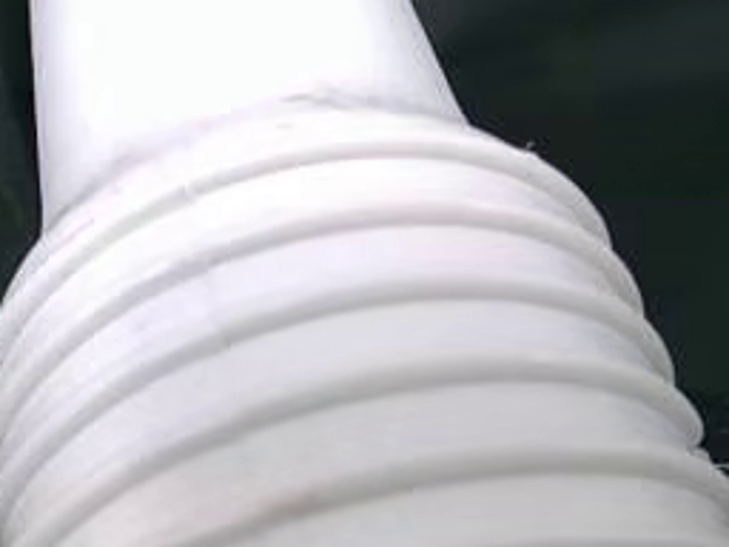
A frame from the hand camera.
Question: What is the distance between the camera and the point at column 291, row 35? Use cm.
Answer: around 9.3 cm

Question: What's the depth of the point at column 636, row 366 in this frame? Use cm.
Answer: around 7.0 cm

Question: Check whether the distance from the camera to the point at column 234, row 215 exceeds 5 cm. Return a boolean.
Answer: true

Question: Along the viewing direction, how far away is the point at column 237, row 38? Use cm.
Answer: around 9.2 cm

